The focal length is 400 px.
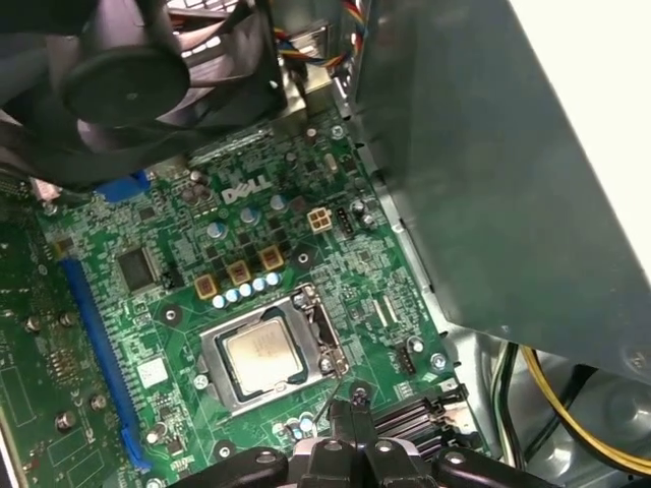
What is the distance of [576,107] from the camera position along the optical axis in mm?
74

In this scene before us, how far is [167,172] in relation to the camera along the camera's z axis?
215 mm

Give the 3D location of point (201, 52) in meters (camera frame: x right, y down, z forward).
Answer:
(-0.051, -0.080, 0.163)

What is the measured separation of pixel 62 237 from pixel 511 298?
0.715 ft

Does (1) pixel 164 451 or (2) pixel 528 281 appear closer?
(2) pixel 528 281

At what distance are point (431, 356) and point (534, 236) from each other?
0.12 m

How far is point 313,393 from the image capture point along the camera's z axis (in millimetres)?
207

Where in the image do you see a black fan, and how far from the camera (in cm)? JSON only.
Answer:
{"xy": [141, 72], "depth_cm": 11.2}

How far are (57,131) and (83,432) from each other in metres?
0.12

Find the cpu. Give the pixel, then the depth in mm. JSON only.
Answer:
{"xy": [267, 350], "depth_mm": 202}

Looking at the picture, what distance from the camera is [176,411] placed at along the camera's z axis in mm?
206

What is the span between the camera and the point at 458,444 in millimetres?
191

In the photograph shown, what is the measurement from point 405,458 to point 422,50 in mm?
114

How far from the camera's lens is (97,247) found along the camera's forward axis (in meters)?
0.21

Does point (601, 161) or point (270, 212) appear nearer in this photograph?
point (601, 161)

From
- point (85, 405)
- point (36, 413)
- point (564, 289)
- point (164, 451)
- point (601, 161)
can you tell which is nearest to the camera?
point (601, 161)

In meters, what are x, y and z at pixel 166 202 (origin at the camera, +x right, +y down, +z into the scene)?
(-0.086, -0.025, 0.216)

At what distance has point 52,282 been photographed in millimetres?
187

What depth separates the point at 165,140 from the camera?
0.16 m
